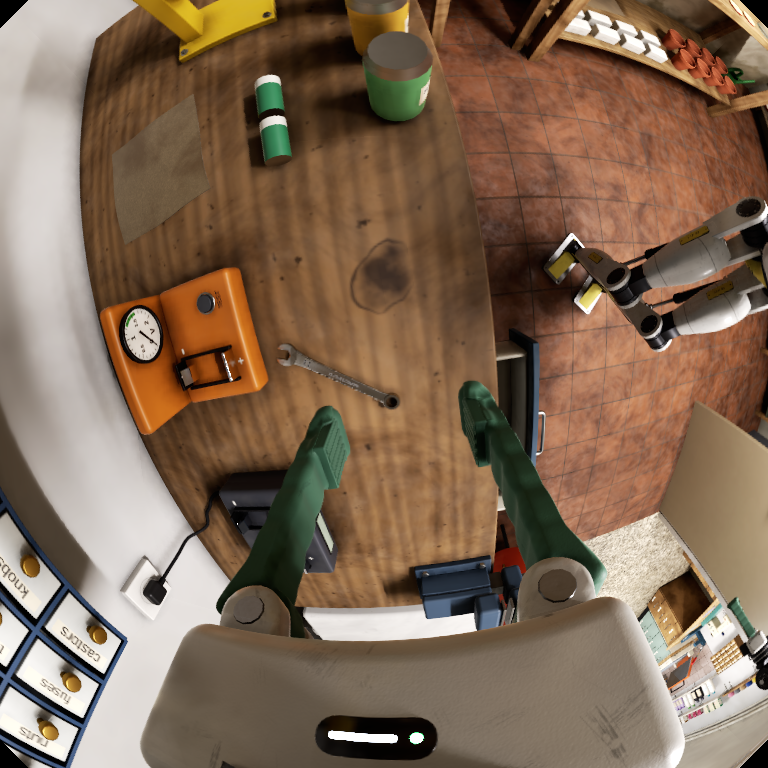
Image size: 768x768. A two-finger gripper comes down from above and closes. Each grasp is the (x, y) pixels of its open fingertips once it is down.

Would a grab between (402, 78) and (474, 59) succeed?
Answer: No

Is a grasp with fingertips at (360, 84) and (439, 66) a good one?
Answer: Yes

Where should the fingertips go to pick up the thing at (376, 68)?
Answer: [[353, 71], [441, 72]]

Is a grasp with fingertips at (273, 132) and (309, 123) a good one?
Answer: No

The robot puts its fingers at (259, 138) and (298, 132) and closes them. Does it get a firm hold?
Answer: Yes

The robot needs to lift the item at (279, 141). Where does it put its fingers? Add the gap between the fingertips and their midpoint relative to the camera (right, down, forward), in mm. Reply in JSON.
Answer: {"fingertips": [[259, 149], [299, 137]], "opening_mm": 53, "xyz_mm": [-127, -291, 289]}

